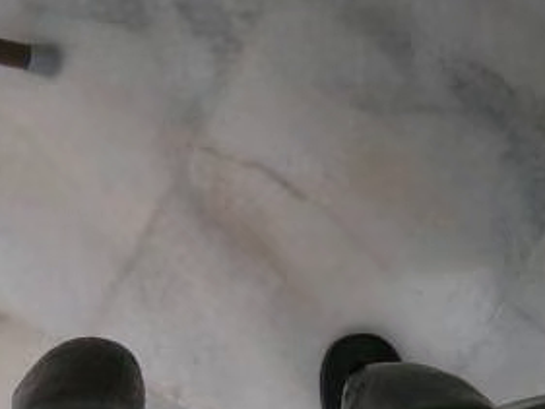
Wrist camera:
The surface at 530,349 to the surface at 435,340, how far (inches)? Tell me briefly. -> ~2.8 inches
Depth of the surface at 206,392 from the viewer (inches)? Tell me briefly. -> Depth: 24.6 inches.
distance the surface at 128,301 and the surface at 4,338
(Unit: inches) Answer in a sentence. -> That's roughly 4.3 inches.
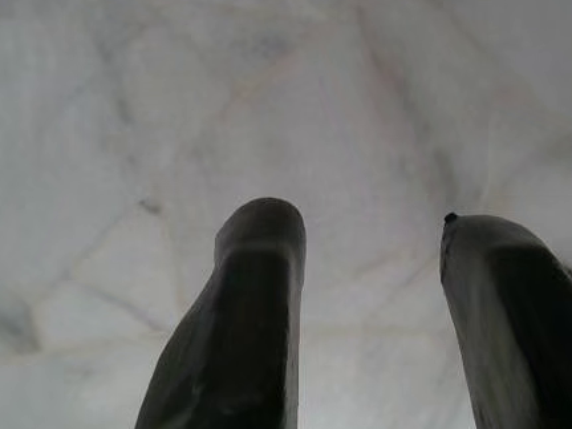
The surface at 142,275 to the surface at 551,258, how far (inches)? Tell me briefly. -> ~24.8 inches
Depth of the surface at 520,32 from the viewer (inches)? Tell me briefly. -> Depth: 23.4 inches.
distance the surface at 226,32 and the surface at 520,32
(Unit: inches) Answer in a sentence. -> That's roughly 13.7 inches.
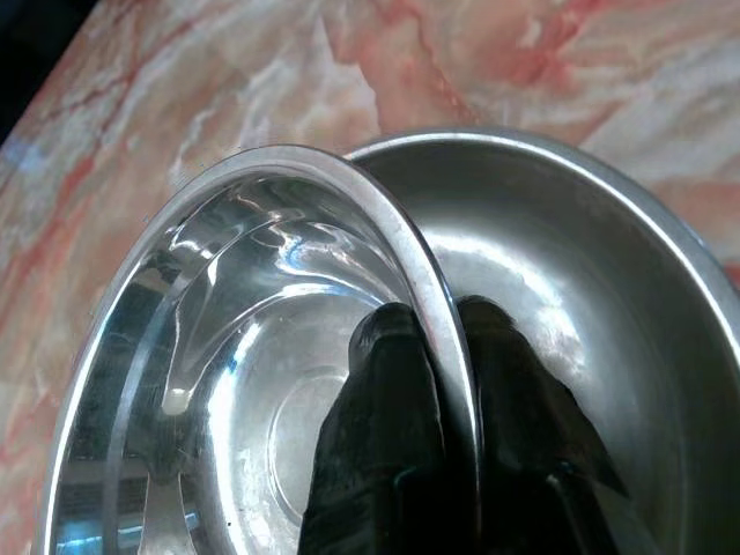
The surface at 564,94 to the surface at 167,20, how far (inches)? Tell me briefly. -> ~14.6 inches
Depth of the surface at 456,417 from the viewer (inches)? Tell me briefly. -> Depth: 2.5 inches.
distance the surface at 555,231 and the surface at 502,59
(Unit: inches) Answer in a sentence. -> That's roughly 3.5 inches.
